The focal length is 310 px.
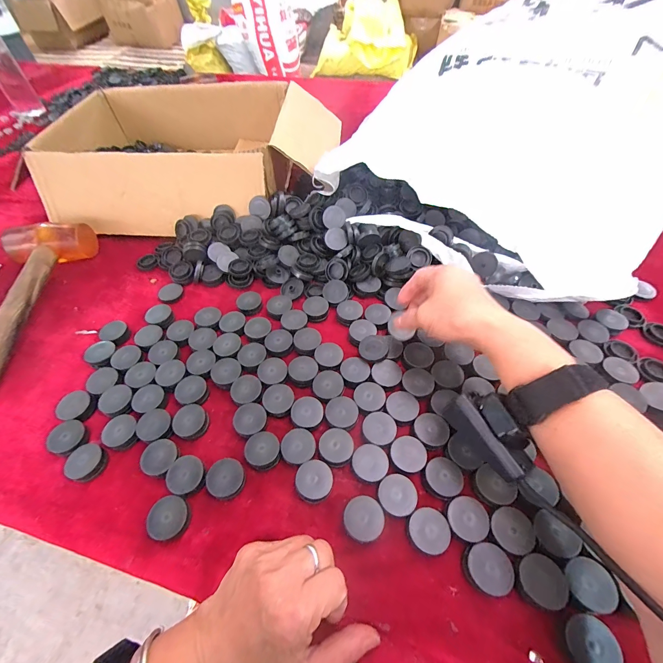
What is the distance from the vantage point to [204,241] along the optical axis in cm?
45.1

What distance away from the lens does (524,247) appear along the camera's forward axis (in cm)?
42.2

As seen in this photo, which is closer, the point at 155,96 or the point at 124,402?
the point at 124,402

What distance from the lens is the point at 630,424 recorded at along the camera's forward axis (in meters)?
0.190

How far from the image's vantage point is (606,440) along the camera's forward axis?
0.189 meters

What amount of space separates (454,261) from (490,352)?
0.204 metres

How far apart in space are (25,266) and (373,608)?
568mm

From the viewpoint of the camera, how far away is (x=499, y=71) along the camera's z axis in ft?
1.438

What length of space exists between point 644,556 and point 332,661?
0.192 meters

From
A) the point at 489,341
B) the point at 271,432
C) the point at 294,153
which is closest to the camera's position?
the point at 489,341

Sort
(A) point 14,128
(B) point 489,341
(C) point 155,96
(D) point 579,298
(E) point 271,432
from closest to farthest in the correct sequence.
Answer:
1. (B) point 489,341
2. (E) point 271,432
3. (D) point 579,298
4. (C) point 155,96
5. (A) point 14,128

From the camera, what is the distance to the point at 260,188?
1.499ft

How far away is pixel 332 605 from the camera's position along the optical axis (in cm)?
20.2

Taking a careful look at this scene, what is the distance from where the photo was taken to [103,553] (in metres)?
0.253

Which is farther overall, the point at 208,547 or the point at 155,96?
the point at 155,96

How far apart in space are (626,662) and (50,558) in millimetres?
1295

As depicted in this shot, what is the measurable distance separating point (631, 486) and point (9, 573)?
4.638 feet

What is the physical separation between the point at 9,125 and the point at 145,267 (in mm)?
748

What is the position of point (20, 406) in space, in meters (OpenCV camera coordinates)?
(-0.349, 0.085, 0.339)

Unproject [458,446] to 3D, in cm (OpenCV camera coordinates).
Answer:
(11.8, 10.7, 29.5)

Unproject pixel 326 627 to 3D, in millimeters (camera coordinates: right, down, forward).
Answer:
(-4, 209, 218)

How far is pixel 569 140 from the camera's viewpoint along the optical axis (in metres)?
0.411

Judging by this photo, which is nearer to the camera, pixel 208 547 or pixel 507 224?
pixel 208 547
